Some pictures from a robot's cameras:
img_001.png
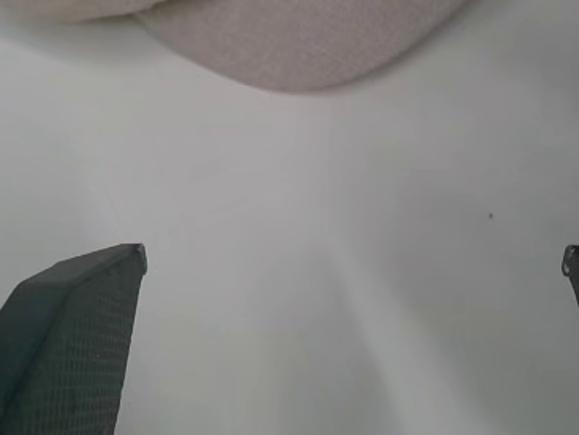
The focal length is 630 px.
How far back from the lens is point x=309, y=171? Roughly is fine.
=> In this image, the depth of point x=309, y=171 is roughly 204 mm.
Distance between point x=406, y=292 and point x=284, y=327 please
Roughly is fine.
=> In the real scene, point x=406, y=292 and point x=284, y=327 are separated by 36 mm, point to point.
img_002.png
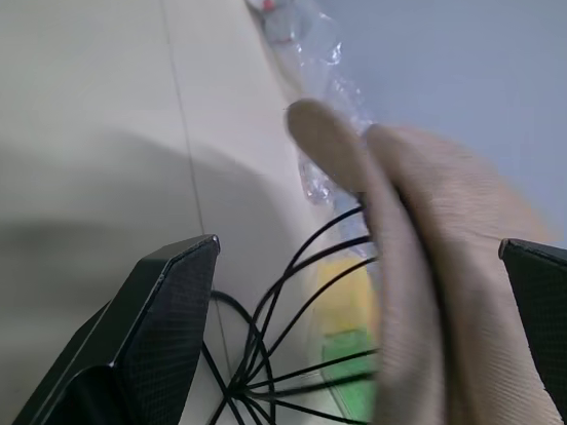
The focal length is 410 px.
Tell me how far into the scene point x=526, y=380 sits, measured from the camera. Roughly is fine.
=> The z-distance from the camera to point x=526, y=380 is 90 mm.
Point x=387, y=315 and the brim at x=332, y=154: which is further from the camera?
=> Given point x=387, y=315 and the brim at x=332, y=154, the farther one from the lens is the brim at x=332, y=154.
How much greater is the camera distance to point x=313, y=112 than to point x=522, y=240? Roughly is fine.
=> The range offset of point x=313, y=112 beyond point x=522, y=240 is 49 mm.
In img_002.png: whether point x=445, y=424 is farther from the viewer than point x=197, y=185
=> No.
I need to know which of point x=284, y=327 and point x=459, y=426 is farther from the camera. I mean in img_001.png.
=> Of point x=284, y=327 and point x=459, y=426, the more remote from the camera is point x=284, y=327.
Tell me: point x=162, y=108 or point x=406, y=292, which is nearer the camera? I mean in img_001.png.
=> Out of point x=162, y=108 and point x=406, y=292, closest to the camera is point x=406, y=292.
